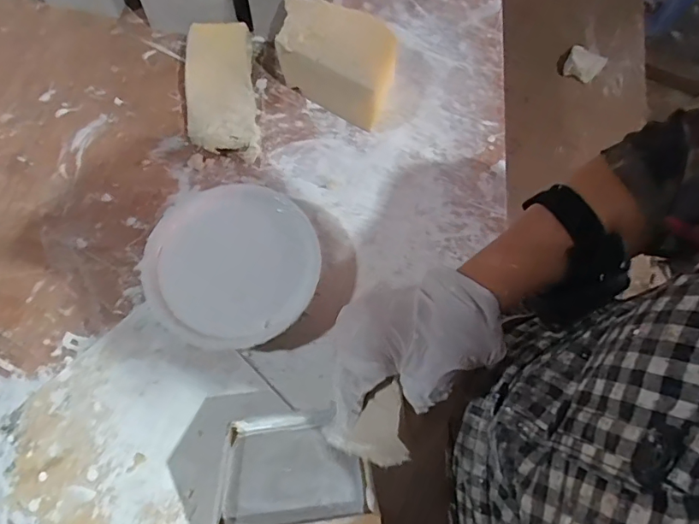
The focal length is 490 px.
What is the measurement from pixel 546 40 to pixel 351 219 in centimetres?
97.6

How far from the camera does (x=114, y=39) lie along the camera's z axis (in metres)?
0.67

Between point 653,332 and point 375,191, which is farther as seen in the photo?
point 375,191

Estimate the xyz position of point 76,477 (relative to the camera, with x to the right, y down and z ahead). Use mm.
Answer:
(-256, 202, 461)

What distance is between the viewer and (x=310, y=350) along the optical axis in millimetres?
513

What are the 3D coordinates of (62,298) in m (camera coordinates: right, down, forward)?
(-0.309, 0.039, 0.527)

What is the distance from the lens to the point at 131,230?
1.828ft

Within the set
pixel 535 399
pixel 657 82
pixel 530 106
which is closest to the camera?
pixel 535 399

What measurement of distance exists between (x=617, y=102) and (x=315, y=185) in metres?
0.77

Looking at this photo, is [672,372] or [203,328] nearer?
[672,372]

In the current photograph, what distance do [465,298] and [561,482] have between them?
0.12 metres

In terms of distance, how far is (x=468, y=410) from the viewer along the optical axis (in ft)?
1.27

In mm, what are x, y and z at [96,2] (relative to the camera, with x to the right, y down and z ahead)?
(-351, -361, 669)

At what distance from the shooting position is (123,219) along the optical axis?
561 mm

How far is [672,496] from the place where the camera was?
17.8 cm

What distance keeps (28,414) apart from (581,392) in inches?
19.42

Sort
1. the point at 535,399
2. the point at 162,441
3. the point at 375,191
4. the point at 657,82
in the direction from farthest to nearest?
the point at 657,82 > the point at 375,191 > the point at 162,441 > the point at 535,399

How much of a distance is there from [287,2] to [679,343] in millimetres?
570

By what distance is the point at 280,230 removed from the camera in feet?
1.69

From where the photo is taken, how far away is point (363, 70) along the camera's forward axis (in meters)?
0.57

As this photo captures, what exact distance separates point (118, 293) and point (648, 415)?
19.56 inches

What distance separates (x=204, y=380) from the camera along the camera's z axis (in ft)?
1.63
